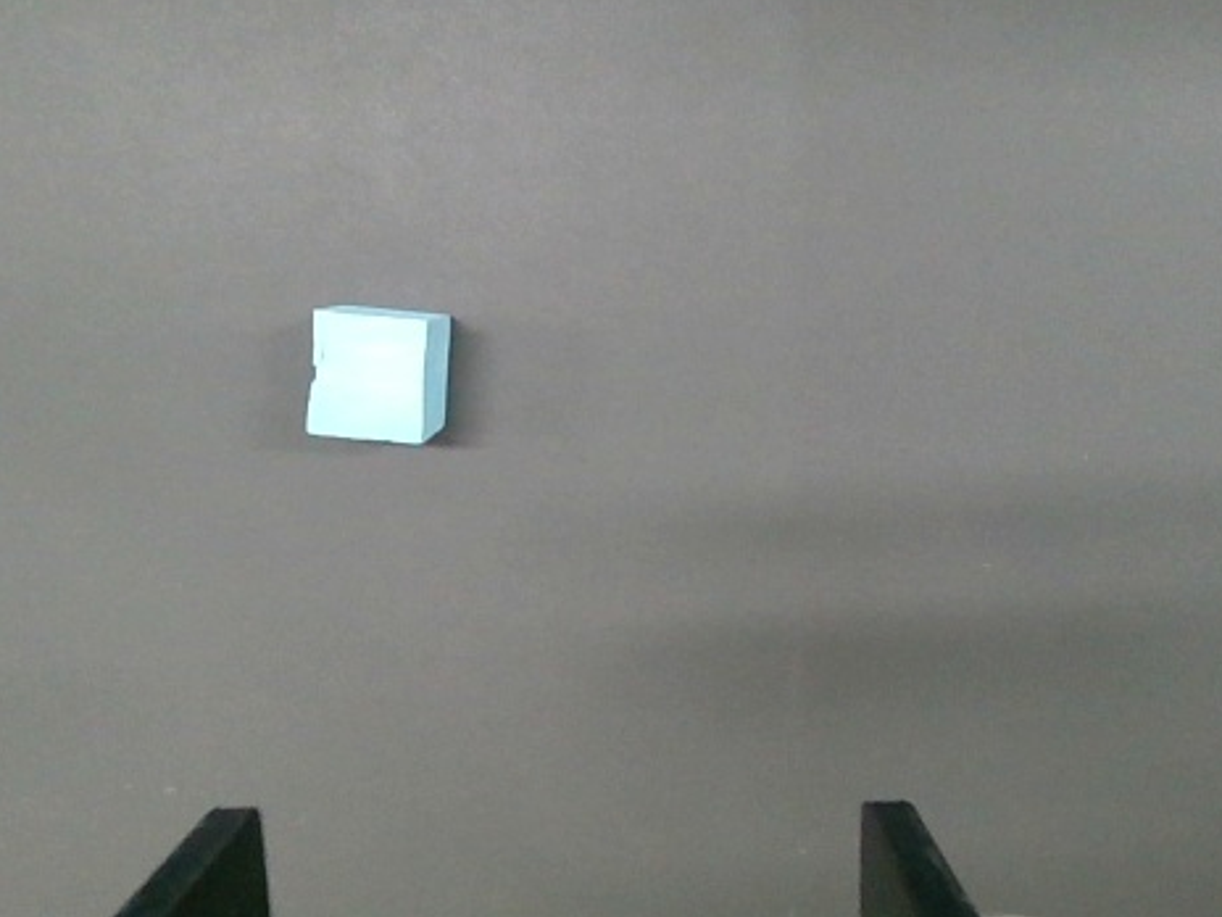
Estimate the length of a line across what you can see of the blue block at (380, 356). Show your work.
True size ≈ 6.4 cm
Endpoints: (374, 438), (384, 309)
Apparent size = √((384 - 374)² + (438 - 309)²) = 129 px
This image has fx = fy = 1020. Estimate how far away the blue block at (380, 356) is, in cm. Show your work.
Depth = focal length · true size / apparent size = 1020 · 6.4 / 129 = 50.6 cm
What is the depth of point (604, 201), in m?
0.542
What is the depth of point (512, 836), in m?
0.621
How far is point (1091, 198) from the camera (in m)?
0.540
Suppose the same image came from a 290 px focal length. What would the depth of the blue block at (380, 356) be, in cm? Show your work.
Depth = focal length · true size / apparent size = 290 · 6.4 / 129 = 14.4 cm
